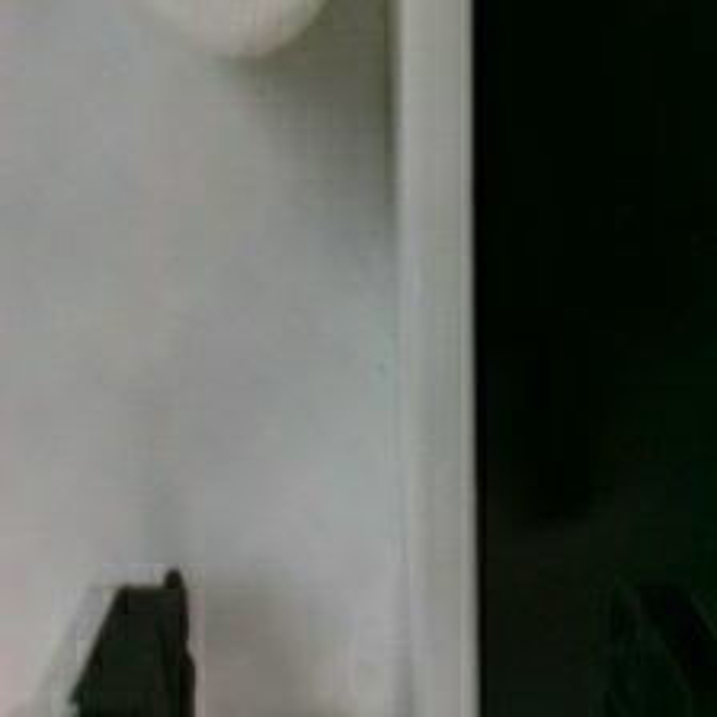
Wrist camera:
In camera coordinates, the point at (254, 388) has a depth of 0.090 metres.
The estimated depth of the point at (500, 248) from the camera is 0.078 metres.
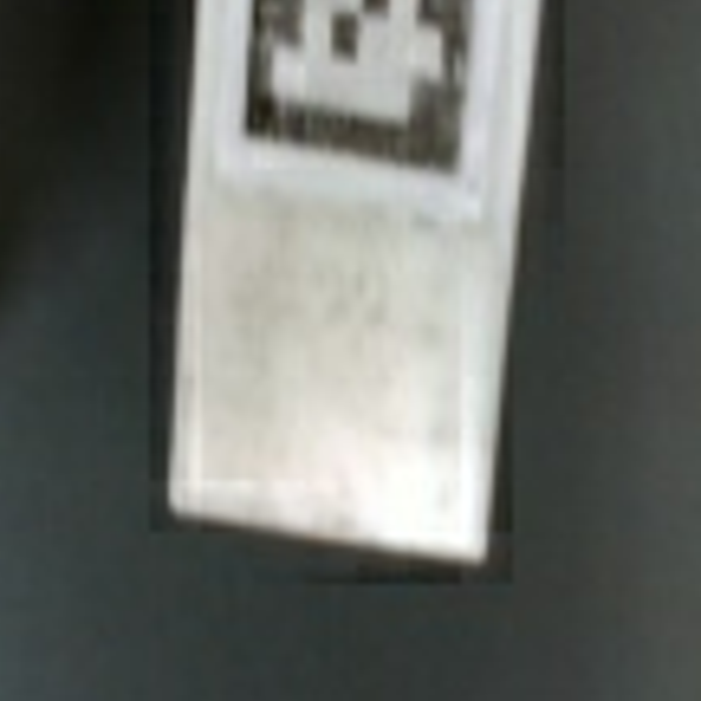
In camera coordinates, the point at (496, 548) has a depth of 0.134 metres.
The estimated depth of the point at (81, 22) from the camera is 0.119 metres.
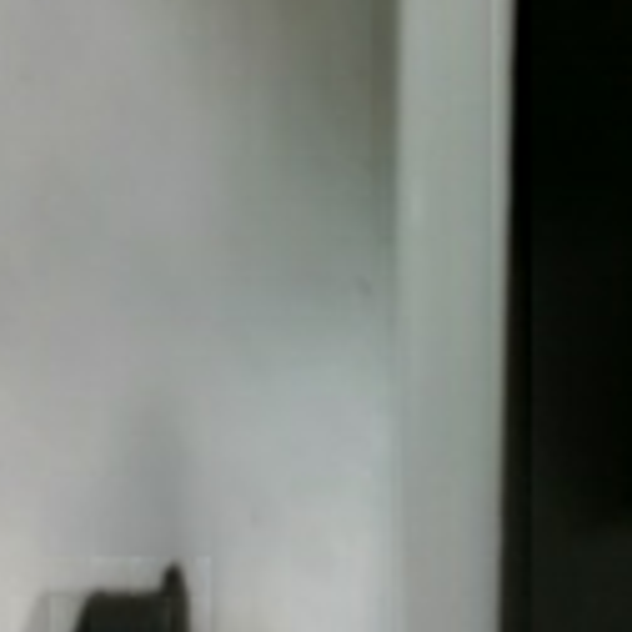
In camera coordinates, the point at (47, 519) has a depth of 0.092 metres.
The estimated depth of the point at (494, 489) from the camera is 0.084 metres.
